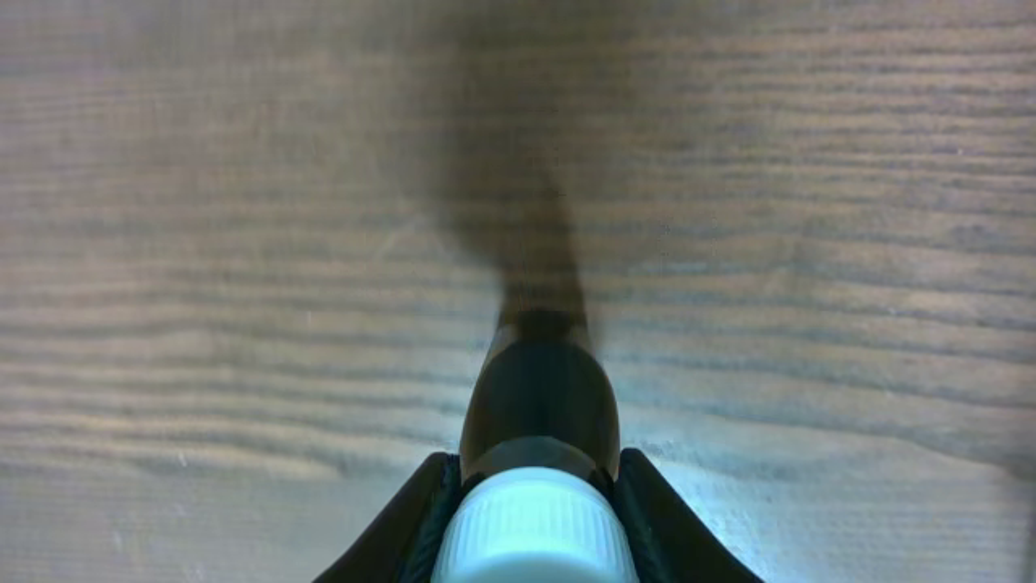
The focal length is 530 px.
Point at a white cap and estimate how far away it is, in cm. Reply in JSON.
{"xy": [534, 531], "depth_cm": 6.6}
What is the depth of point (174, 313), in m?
0.186
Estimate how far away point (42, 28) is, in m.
0.176
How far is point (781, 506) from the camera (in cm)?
17.4
